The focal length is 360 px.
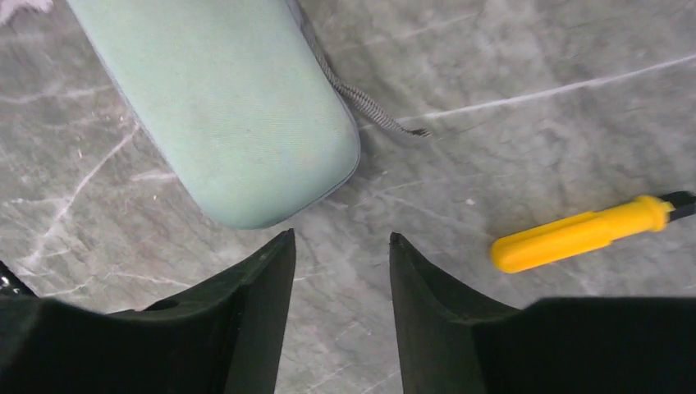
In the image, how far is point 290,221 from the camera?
0.199 m

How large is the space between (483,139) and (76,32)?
21.2 centimetres

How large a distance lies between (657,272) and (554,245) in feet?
0.239

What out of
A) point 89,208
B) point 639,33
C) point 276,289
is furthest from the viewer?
point 89,208

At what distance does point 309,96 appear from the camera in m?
0.127

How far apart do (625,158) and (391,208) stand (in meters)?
0.122

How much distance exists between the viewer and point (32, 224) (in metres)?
0.206

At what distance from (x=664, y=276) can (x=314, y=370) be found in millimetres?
211

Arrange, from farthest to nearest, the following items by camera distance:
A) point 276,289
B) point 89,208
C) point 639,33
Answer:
1. point 89,208
2. point 639,33
3. point 276,289

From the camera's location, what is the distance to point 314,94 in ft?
0.419

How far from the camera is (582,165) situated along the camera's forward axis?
0.183m

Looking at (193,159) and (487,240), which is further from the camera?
(487,240)

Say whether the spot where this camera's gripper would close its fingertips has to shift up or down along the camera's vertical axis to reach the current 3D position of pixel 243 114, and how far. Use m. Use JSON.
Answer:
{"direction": "up", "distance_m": 0.048}

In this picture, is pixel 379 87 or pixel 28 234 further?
pixel 28 234

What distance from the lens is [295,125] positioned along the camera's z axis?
12.9 cm

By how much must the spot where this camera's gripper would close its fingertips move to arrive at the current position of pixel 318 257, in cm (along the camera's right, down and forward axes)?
(-1.5, 1.7, 5.4)

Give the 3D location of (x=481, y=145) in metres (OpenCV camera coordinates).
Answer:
(0.065, -0.025, 0.182)

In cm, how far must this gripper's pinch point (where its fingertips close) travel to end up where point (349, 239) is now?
5.1

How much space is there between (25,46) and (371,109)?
179 millimetres

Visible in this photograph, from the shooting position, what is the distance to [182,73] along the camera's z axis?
12.5 cm

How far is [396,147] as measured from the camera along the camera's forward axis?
7.26 inches

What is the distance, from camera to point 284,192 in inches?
5.31

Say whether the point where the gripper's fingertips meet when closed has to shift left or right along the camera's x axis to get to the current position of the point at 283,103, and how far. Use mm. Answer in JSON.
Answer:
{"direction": "left", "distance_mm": 20}

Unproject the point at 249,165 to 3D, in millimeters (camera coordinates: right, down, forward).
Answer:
(-39, -11, 132)

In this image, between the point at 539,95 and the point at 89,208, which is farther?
the point at 89,208

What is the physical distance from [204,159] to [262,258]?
0.151 feet

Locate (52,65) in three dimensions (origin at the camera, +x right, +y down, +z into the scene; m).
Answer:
(-0.155, -0.067, 0.181)
